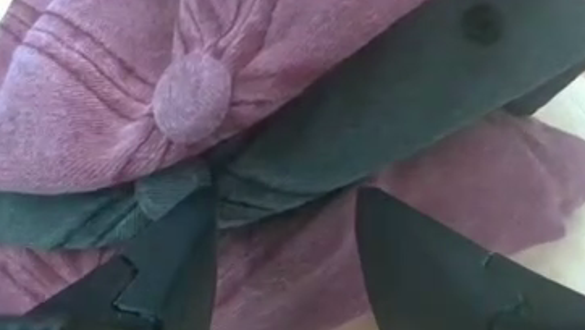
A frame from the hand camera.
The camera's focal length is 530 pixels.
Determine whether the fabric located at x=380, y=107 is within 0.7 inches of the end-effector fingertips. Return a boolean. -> false
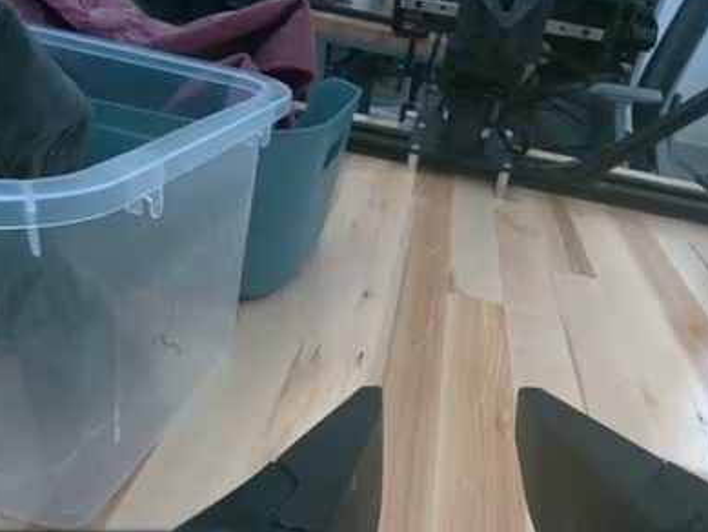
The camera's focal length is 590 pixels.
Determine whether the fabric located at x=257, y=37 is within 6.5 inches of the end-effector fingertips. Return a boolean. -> false
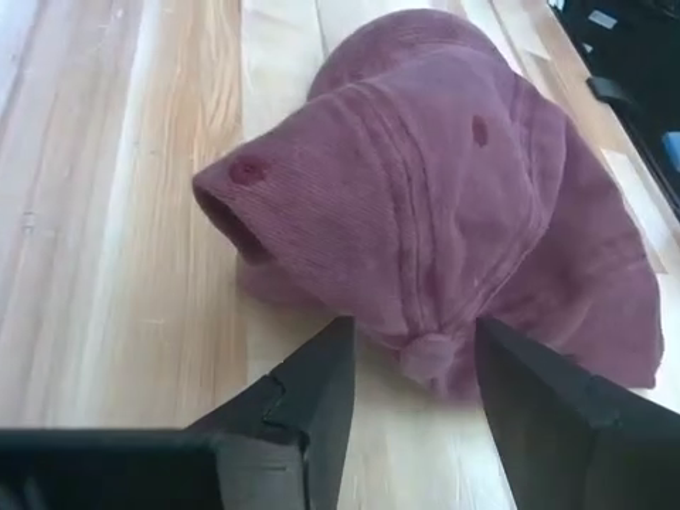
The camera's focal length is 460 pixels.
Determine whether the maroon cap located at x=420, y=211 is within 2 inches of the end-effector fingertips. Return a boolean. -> true
